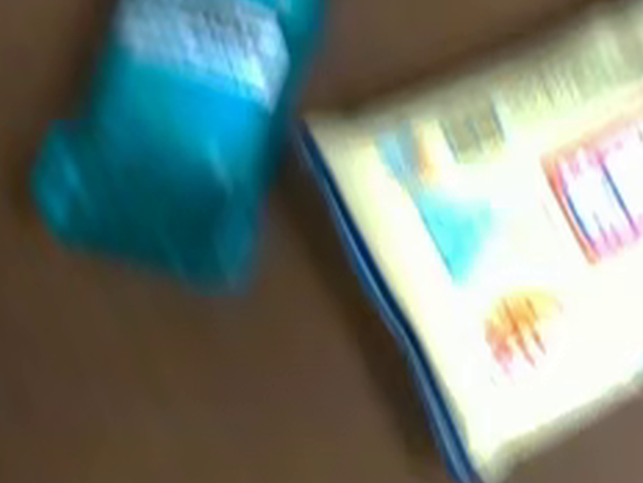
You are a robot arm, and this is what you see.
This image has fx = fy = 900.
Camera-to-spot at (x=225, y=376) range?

About 0.348 metres.

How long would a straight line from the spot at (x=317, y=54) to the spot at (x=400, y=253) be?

About 0.097 metres.

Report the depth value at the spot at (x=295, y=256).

About 0.351 metres.

